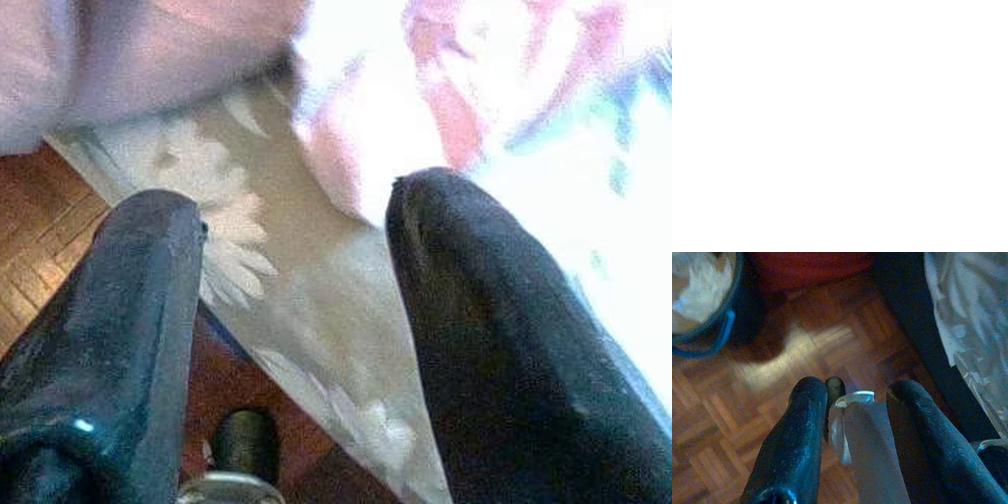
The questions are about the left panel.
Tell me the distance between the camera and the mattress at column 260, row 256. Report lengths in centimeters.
26.8 cm
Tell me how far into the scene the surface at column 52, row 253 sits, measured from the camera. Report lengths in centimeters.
65.5 cm
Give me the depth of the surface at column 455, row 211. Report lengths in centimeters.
8.2 cm
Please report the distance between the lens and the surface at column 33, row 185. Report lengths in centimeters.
65.3 cm
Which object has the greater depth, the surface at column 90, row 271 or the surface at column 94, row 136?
The surface at column 94, row 136
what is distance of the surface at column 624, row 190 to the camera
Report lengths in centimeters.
24.2 cm
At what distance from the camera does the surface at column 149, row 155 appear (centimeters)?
26.5 cm
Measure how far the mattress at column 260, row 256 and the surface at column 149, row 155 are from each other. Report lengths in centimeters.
6.5 cm
